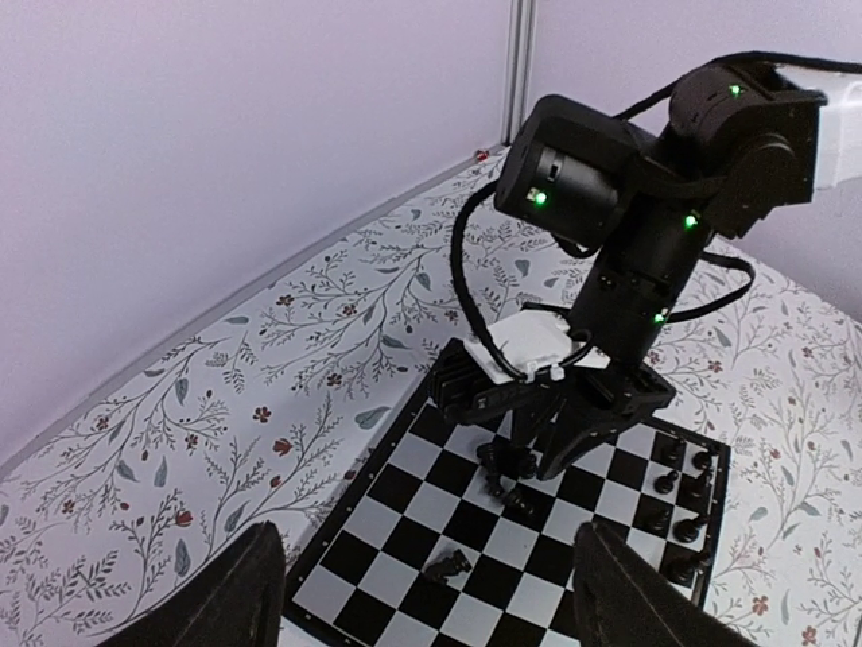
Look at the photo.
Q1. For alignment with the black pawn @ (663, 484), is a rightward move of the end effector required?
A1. Yes.

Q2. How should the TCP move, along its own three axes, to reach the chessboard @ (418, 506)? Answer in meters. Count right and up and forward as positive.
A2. -0.008, -0.172, 0.164

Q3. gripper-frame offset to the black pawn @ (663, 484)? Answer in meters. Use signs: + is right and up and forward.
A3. 0.186, -0.169, 0.167

